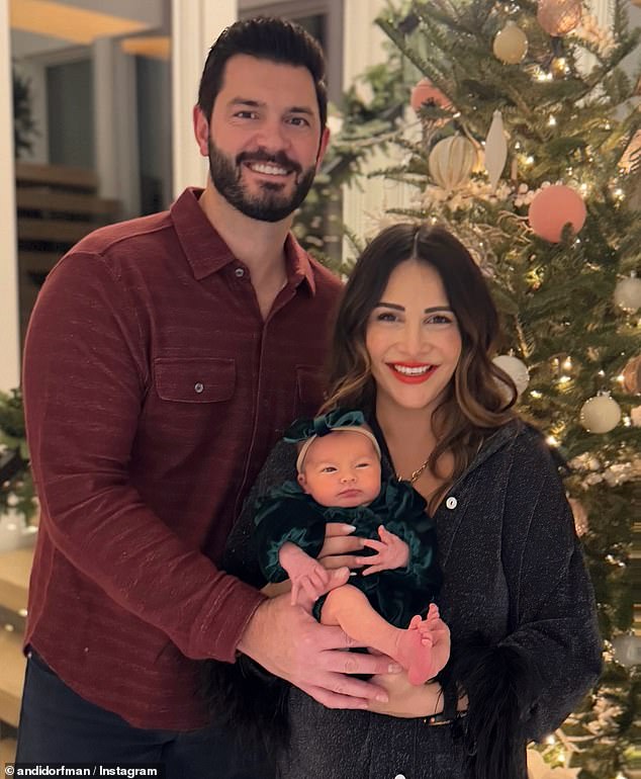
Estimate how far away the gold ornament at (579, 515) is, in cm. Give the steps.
Endpoints: (572, 497), (581, 536)
Real size ~ 8.7 cm
Size in the image = sqrt((581 - 572)**2 + (536 - 497)**2) = 40 px
Focal length ~ 810 px
Distance from the camera = focal length * real size / size in the image = 810 * 8.7 / 40 = 176.2 cm
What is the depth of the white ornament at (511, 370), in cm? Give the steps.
Endpoints: (497, 356), (524, 391)
Real size ~ 9.3 cm
Size in the image = sqrt((524 - 497)**2 + (391 - 356)**2) = 44 px
Distance from the camera = focal length * real size / size in the image = 810 * 9.3 / 44 = 171.2 cm
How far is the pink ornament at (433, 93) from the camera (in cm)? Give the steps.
Endpoints: (410, 103), (451, 103)
Real size ~ 10.2 cm
Size in the image = 451 - 410 = 41 px
Distance from the camera = focal length * real size / size in the image = 810 * 10.2 / 41 = 201.5 cm
